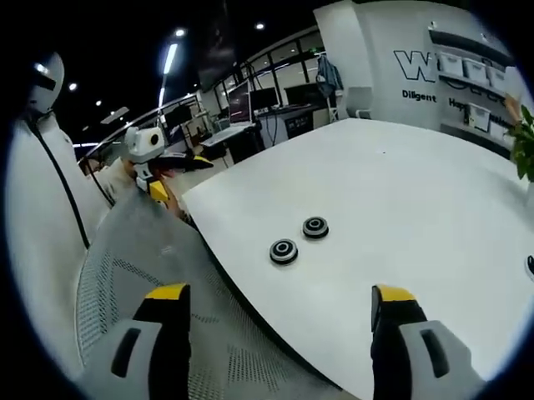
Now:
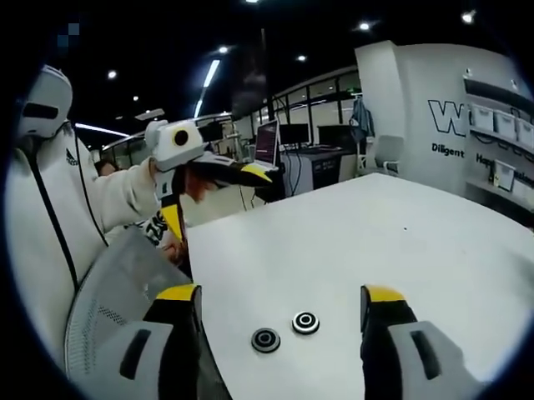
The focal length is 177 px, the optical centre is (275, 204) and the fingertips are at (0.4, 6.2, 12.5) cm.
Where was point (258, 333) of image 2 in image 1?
[275, 245]
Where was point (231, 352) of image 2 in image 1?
[253, 274]
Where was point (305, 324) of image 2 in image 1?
[315, 227]
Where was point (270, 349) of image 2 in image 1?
[289, 258]
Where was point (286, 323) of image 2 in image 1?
[296, 232]
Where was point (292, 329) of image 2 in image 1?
[303, 236]
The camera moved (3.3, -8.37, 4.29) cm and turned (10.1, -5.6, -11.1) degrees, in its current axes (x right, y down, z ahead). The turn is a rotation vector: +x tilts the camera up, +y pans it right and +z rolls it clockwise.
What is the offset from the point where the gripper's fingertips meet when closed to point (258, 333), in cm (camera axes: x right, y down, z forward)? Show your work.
Same point in image 1: (275, 245)
Lens distortion: too large to triangulate
Estimated depth ≈ 21.8 cm
Right of the camera ≈ -2.6 cm
Down from the camera ≈ 19.8 cm
Offset = (right, down, depth) - fingertips = (-2.6, 19.8, 21.8) - (0.4, 6.2, 12.5) = (-3.0, 13.6, 9.3) cm
Is that point where the fingertips would close? no
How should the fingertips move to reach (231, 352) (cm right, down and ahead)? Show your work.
Same point in image 1: (253, 274)
Lens distortion: too large to triangulate
Estimated depth ≈ 19.8 cm
Right of the camera ≈ -6.8 cm
Down from the camera ≈ 23.2 cm
Offset = (right, down, depth) - fingertips = (-6.8, 23.2, 19.8) - (0.4, 6.2, 12.5) = (-7.2, 17.0, 7.3) cm
Is that point where the fingertips would close? no
